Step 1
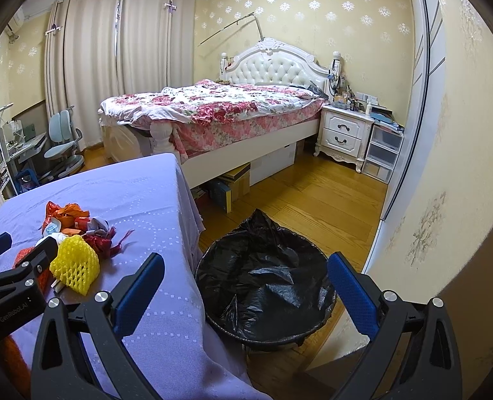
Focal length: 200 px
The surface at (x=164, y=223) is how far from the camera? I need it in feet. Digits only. 0.9
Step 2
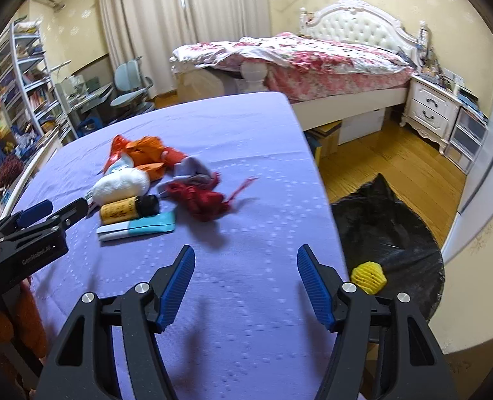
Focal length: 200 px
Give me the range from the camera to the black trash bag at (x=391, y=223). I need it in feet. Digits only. 1.0
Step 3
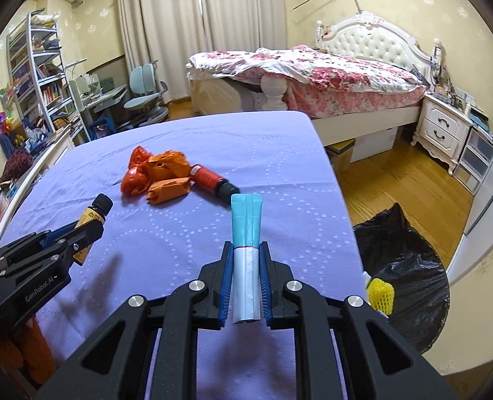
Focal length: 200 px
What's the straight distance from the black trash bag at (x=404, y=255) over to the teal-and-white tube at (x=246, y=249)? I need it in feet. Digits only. 1.2
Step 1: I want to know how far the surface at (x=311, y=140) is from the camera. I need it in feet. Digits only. 6.7
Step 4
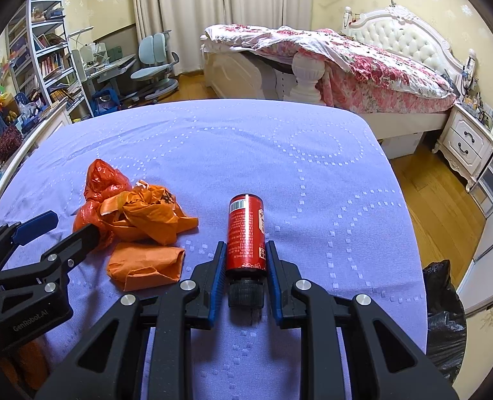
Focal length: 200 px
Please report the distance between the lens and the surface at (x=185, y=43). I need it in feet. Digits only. 6.2
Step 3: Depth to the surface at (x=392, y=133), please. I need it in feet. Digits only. 3.9
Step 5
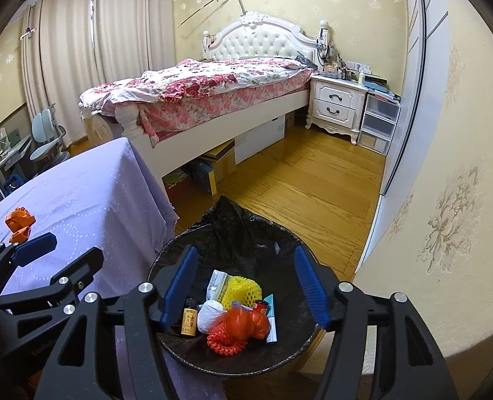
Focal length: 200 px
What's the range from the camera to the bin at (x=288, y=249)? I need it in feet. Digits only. 1.1
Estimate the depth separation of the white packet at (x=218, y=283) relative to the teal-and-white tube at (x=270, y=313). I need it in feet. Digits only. 0.2
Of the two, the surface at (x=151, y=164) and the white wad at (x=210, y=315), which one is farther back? surface at (x=151, y=164)
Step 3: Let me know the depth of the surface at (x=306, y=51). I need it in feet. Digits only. 5.9
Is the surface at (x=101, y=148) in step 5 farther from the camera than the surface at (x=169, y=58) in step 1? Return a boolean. False
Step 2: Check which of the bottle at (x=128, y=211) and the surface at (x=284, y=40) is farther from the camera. surface at (x=284, y=40)
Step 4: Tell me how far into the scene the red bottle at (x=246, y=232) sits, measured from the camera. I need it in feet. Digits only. 0.4
